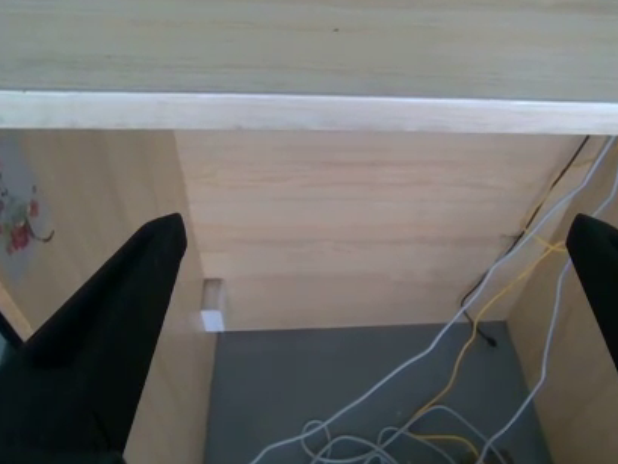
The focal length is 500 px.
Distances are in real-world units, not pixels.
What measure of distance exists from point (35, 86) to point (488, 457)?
1092 mm

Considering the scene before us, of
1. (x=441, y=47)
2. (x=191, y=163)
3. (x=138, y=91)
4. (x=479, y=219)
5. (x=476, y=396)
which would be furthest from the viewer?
(x=476, y=396)

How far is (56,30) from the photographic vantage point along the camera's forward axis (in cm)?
24.5

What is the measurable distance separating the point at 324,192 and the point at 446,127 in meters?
0.68

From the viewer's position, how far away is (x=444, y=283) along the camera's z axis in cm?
111.3

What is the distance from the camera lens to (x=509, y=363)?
3.751 ft

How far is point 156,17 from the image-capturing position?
25.7cm

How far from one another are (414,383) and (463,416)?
12.7 centimetres

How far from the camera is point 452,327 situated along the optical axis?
120.2 centimetres

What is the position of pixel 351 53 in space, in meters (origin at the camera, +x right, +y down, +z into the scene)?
(0.020, -0.085, 0.240)

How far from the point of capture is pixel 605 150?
82.4 cm

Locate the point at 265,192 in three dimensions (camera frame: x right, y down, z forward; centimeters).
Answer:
(-7.7, -6.7, 89.0)

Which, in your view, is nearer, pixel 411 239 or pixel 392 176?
pixel 392 176

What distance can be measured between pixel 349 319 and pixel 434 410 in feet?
0.94

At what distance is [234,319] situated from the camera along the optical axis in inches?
45.88

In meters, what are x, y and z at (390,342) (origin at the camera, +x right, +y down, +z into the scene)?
(0.196, 0.268, 1.173)

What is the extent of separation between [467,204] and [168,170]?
1.793 feet

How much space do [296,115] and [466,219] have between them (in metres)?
0.82

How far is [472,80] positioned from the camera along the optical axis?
22.8 cm

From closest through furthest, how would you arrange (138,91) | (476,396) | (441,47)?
1. (138,91)
2. (441,47)
3. (476,396)

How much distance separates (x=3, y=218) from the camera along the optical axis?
1.126 ft

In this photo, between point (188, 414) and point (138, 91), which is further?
point (188, 414)

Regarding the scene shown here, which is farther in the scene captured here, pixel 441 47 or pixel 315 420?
pixel 315 420
